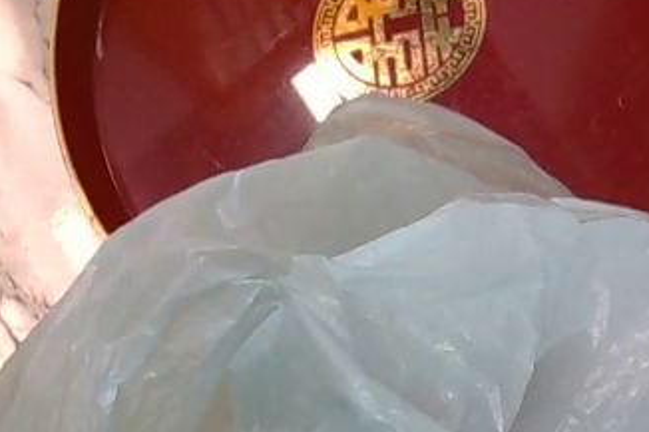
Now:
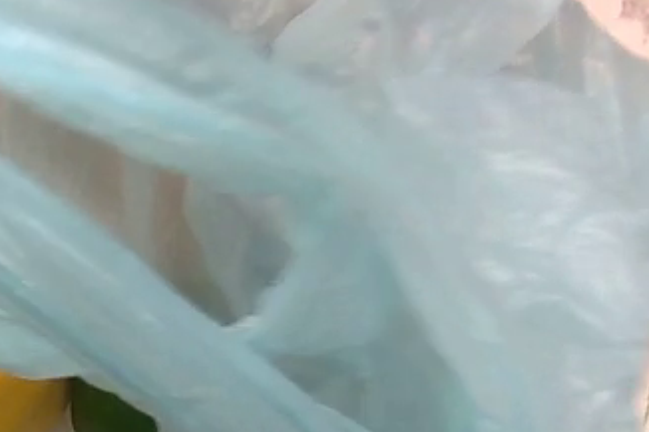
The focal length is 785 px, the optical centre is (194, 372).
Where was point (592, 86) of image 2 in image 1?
out of view
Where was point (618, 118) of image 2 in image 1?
out of view
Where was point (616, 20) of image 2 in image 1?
out of view
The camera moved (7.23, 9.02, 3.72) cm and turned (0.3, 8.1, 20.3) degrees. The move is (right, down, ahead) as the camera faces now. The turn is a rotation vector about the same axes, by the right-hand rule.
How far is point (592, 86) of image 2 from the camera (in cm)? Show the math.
Match in image 1: out of view, so can't triangulate
Depth by eye ~ 26.1 cm
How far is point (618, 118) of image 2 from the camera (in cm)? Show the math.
Match in image 1: out of view, so can't triangulate
Depth by eye ~ 26.1 cm
